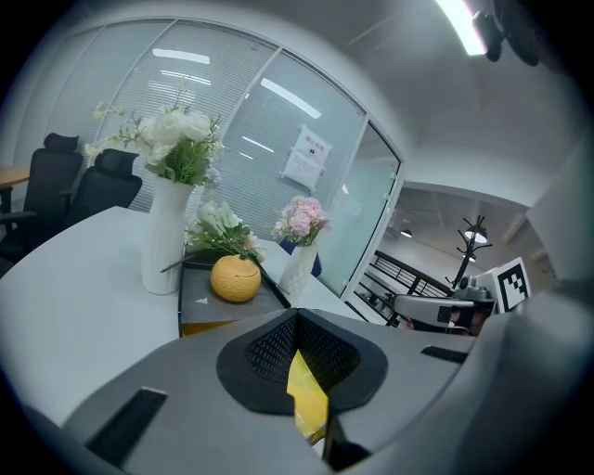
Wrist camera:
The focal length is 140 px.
| camera-to-point (350, 213) distance | 2.03 metres. |
| camera-to-point (344, 268) distance | 2.01 metres. |
| camera-to-point (259, 140) distance | 0.92 metres. |
| camera-to-point (417, 271) distance | 1.40 metres. |
| camera-to-point (349, 263) distance | 1.98 metres. |
| camera-to-point (359, 237) distance | 1.93 metres. |
| d(point (417, 271), point (350, 213)) | 1.21 metres. |
